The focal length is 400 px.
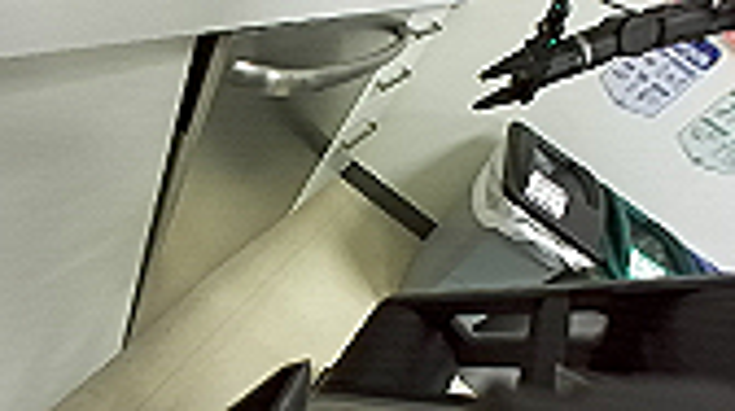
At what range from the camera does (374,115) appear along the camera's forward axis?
1422 millimetres

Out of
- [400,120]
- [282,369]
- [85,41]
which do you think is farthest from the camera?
[400,120]

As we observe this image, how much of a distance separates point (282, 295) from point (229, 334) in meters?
0.204

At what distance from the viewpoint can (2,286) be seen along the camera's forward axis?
41.9 centimetres

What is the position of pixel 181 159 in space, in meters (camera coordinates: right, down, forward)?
(-0.230, -0.057, 0.492)

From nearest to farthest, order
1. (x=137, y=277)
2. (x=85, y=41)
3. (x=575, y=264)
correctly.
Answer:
(x=85, y=41) → (x=137, y=277) → (x=575, y=264)

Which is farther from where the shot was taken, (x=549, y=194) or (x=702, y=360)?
(x=549, y=194)

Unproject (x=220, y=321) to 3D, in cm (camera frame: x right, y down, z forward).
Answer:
(-39.2, 31.2, 106.1)

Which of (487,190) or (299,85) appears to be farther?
(487,190)

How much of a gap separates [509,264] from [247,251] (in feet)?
2.561

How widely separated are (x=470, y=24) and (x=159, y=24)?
121.9 cm

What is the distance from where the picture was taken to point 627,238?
3.187 feet

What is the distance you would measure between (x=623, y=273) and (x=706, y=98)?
2.142ft

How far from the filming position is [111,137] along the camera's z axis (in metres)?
0.388

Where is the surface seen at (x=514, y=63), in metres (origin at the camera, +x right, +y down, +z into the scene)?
(0.228, -0.221, 0.617)

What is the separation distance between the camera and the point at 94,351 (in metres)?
0.723

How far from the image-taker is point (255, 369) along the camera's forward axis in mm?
1024

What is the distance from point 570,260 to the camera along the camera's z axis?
35.59 inches

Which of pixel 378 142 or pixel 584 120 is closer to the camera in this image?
pixel 584 120

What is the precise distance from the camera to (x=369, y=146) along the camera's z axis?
165.8 cm

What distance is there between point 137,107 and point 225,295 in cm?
83.4

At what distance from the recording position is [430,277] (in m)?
1.188

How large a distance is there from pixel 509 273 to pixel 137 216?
0.844 m
